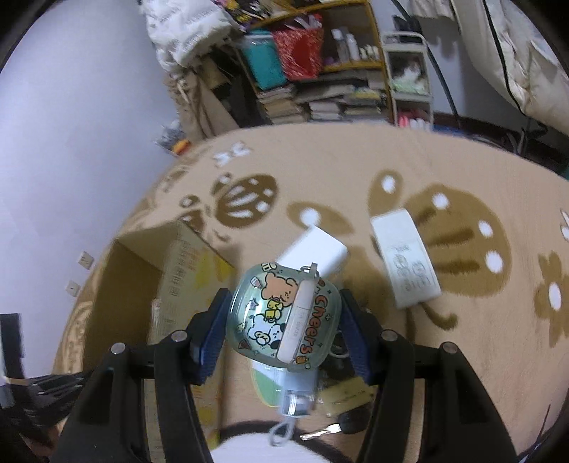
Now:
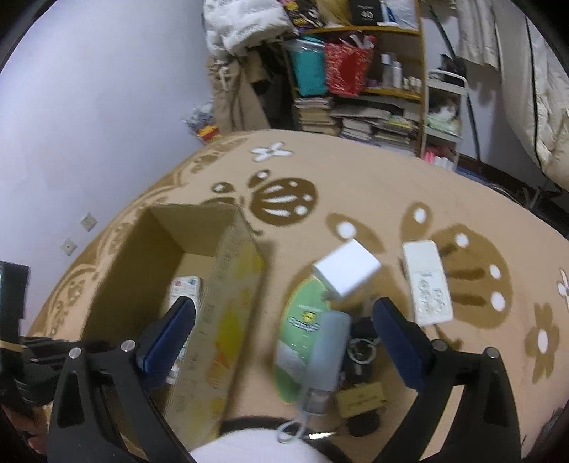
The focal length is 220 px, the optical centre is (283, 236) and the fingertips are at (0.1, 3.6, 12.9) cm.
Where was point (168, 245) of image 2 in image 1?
[143, 269]
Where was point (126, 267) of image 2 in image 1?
[108, 299]
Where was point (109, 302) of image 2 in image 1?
[100, 333]
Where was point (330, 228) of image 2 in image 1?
[293, 218]
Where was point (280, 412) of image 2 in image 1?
[268, 416]
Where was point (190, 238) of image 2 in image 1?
[159, 258]
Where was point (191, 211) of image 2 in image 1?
[148, 234]
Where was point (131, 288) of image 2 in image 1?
[117, 317]
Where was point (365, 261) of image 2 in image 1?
[329, 247]
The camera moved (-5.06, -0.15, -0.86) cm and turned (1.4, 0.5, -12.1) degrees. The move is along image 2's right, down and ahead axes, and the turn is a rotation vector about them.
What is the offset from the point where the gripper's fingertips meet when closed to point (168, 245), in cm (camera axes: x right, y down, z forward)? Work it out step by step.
Match in image 1: (143, 269)
Lens distortion: too large to triangulate
Depth by eye ≈ 28.1 cm
Right of the camera ≈ -16.3 cm
Down from the camera ≈ 1.2 cm
From the fingertips = (right, down, depth) − fingertips = (-16.3, 1.2, 28.1) − (0.1, 3.6, 12.9) = (-16.4, -2.4, 15.2) cm
Between the fingers? no
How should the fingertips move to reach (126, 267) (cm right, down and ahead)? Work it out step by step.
Match in image 1: (108, 299)
Lens distortion: too large to triangulate
Depth by eye ≈ 20.9 cm
Right of the camera ≈ -18.6 cm
Down from the camera ≈ 3.7 cm
From the fingertips = (right, down, depth) − fingertips = (-18.6, 3.7, 20.9) − (0.1, 3.6, 12.9) = (-18.7, 0.1, 8.0) cm
Between the fingers? no
